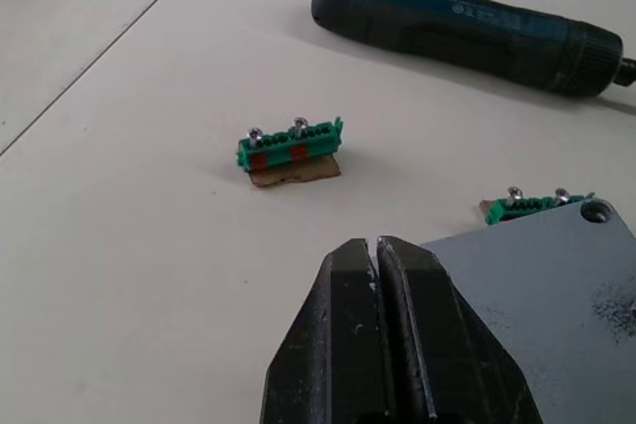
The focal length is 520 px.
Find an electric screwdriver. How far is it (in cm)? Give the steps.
Pixel: (540, 50)
Endpoints: (508, 78), (525, 10)
Span in pixels = sqrt((525 - 508)^2 + (78 - 10)^2) = 70 px
Physical span ≈ 3.6 cm
Depth = focal length * physical span / span in pixels = 520 * 3.6 / 70 = 26.7 cm
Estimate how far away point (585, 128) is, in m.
0.285
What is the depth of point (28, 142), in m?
0.225
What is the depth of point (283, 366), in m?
0.065
